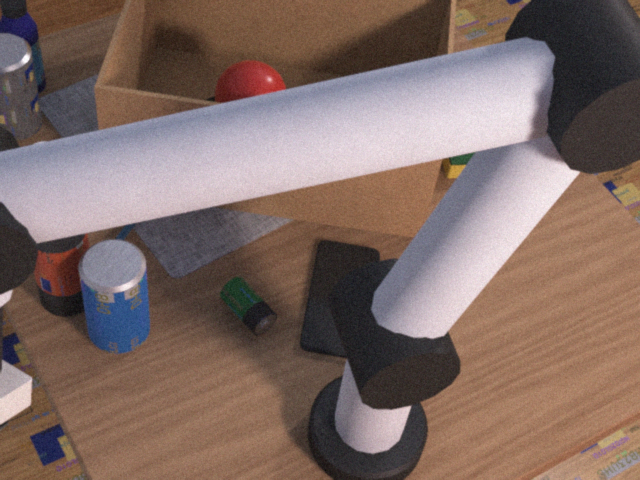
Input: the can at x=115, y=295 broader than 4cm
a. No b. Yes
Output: b
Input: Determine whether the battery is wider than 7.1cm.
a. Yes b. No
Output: b
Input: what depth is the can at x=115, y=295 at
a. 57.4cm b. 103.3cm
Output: b
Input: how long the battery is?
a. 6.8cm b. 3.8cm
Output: a
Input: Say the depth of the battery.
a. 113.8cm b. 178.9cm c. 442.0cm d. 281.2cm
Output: a
